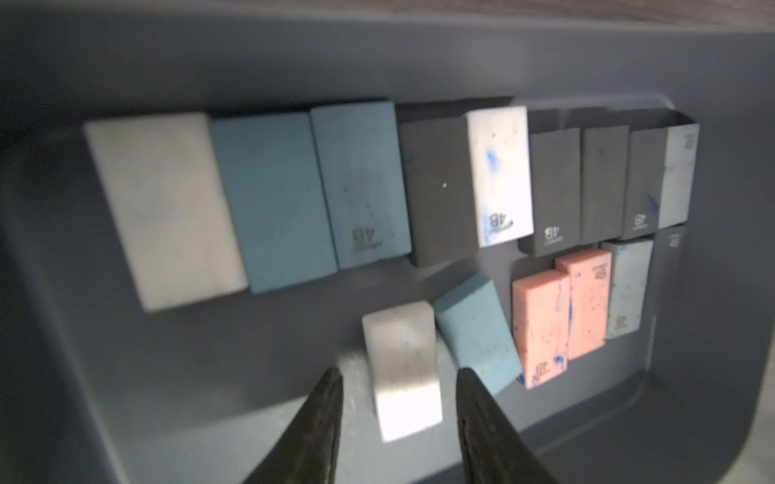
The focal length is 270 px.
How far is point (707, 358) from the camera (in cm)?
13.9
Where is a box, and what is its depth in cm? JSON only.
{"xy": [168, 378], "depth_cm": 8.4}
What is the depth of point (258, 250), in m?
0.074
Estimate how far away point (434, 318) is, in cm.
10.0
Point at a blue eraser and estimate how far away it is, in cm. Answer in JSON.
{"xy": [474, 332], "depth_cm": 10.1}
